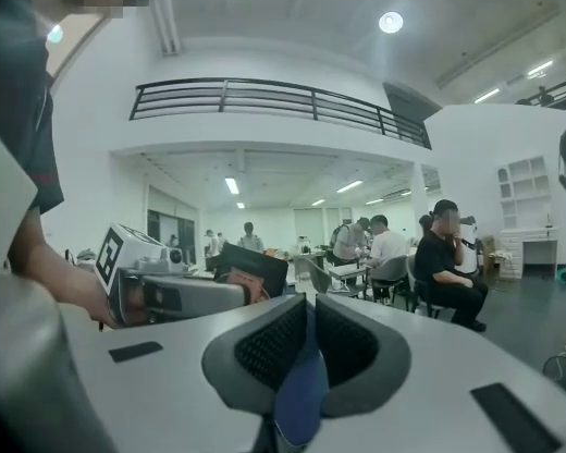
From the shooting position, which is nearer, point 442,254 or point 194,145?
point 442,254

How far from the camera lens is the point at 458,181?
2.501m

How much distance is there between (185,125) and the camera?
83.10 inches

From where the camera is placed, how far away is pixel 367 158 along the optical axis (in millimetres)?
2857

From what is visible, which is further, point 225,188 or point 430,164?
point 225,188

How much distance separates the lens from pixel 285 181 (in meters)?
4.647

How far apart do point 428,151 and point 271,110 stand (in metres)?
3.924

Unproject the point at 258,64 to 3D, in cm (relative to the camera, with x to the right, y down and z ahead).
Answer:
(-65.0, -342.4, 262.5)

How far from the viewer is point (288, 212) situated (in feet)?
24.191

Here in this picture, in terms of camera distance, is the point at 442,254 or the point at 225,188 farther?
the point at 225,188

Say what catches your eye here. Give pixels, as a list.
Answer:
- tea bag (300, 393)

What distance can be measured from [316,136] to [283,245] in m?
5.479

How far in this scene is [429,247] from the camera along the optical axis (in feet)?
3.435

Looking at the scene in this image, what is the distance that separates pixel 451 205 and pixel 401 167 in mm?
3651

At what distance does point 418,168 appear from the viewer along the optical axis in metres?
2.859

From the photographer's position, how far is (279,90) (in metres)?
2.601

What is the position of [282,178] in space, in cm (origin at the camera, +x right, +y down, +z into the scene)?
(-3.1, -132.5, 440.4)

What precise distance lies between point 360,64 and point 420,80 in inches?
117.03
